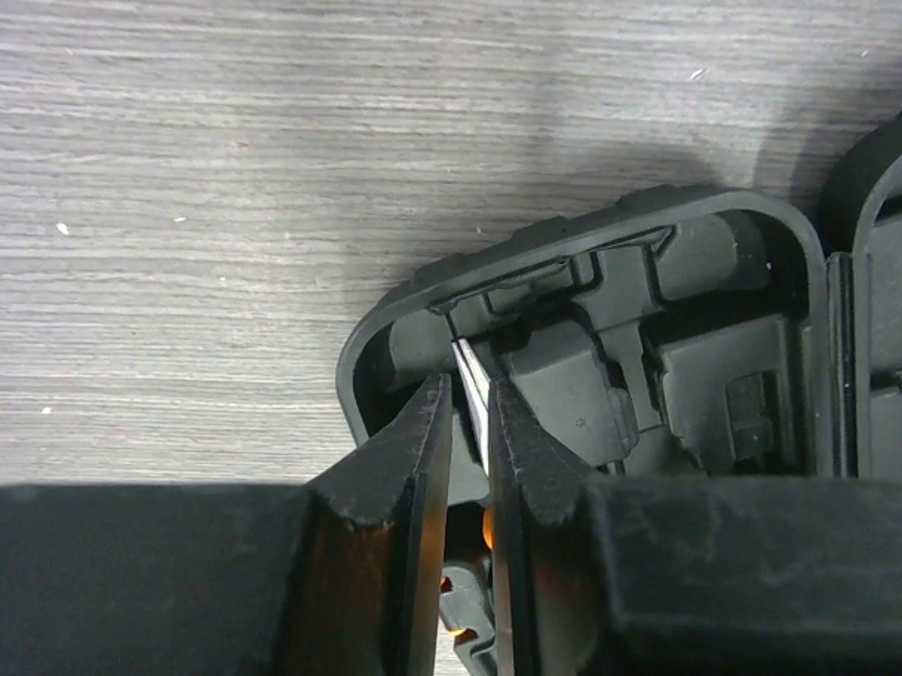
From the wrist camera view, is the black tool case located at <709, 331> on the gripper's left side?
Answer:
no
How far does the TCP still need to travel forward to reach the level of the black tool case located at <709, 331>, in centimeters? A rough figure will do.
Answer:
3 cm
